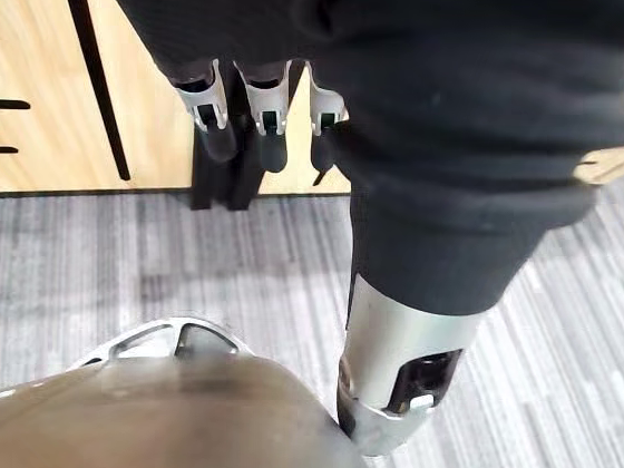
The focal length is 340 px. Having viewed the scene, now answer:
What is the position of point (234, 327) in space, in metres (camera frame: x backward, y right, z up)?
(-0.629, -0.146, -0.176)

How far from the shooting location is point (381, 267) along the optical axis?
2.88 inches

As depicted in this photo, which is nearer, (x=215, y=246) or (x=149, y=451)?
(x=149, y=451)

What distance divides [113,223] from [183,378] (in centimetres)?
58.6

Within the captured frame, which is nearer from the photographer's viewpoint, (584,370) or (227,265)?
(227,265)

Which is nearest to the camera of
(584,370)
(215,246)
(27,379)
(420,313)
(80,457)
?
(420,313)

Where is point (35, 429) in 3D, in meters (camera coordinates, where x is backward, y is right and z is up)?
(-0.110, -0.094, -0.066)

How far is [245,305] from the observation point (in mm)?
651

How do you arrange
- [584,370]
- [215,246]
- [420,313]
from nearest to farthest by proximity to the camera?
1. [420,313]
2. [215,246]
3. [584,370]

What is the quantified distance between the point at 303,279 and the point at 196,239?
23.4cm

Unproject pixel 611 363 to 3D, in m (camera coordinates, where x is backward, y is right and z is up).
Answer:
(-0.894, 0.795, -0.346)

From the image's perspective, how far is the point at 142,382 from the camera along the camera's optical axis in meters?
0.148

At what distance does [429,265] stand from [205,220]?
2.218 ft

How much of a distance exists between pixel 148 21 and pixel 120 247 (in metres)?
0.642

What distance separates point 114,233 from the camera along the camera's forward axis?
2.074 feet

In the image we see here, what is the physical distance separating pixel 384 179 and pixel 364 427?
80 mm

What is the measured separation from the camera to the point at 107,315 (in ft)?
1.887

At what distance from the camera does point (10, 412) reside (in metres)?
0.124

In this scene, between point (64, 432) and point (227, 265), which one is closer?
point (64, 432)

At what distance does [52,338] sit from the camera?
0.539m

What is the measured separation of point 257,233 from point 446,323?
66.5cm

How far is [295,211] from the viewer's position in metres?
0.777

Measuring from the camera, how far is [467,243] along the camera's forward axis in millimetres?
63
